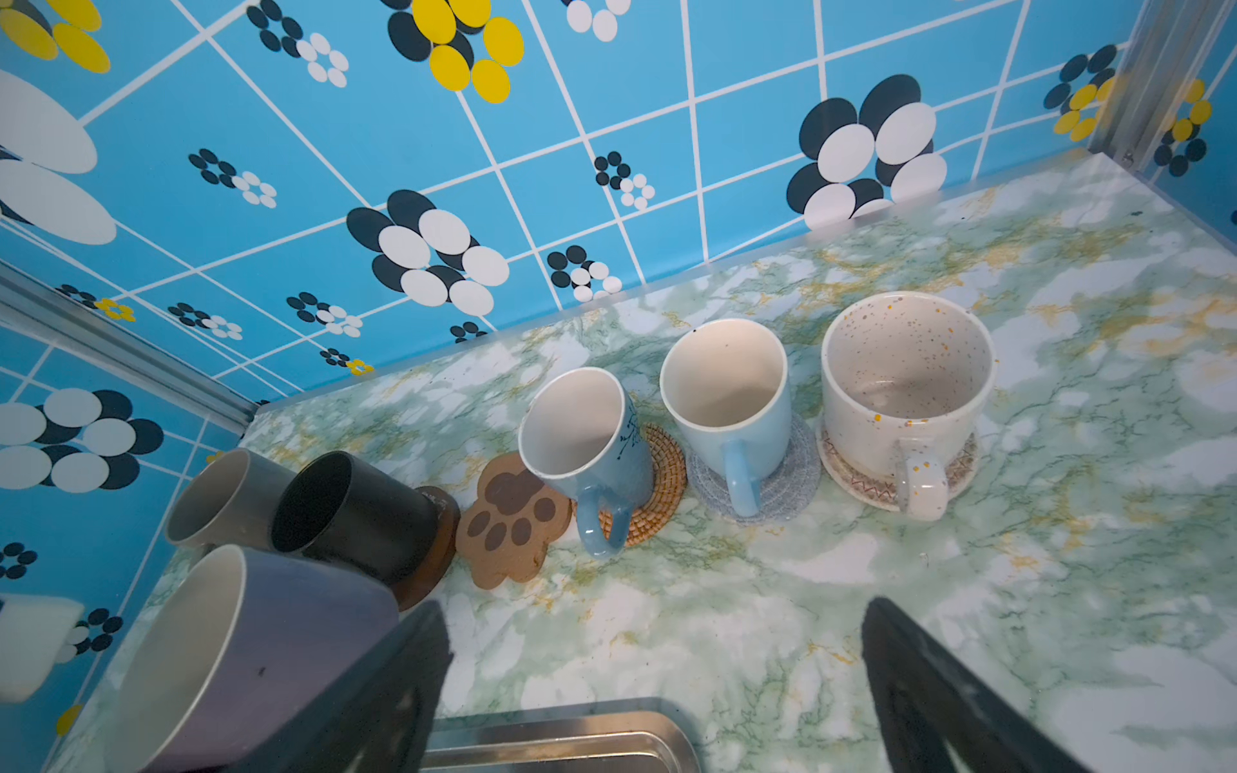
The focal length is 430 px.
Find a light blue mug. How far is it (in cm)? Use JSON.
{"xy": [607, 455], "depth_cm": 27.8}
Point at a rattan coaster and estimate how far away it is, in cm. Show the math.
Position in the image: (659, 508)
Edge pixels: (653, 535), (667, 434)
Size in the image = √((667 − 653)² + (535 − 434)²) = 102 px
Real size ≈ 8.3 cm
Distance from the camera = focal length × real size / size in the image = 430 × 8.3 / 102 = 35.0 cm
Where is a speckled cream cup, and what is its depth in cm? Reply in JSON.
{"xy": [908, 355], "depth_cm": 30.6}
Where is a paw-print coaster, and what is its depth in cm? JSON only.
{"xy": [517, 519], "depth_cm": 39.3}
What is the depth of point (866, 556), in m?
0.29
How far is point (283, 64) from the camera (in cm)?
37.7
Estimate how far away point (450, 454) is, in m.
0.48
